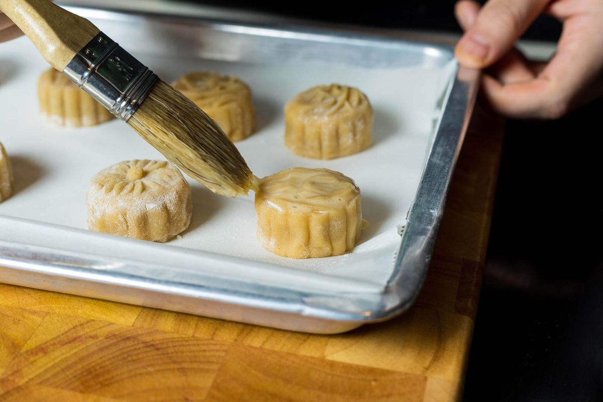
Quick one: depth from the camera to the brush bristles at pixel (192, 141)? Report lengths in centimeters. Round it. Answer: It's 47 cm away.
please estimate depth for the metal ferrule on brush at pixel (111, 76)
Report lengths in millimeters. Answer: Depth: 463 mm.
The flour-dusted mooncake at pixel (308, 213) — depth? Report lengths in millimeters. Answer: About 479 mm.
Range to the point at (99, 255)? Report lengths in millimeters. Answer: I'd estimate 431 mm.
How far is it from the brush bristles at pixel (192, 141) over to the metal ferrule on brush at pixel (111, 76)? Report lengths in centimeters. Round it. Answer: roughly 5 cm
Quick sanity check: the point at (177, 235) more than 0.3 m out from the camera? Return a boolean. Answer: True
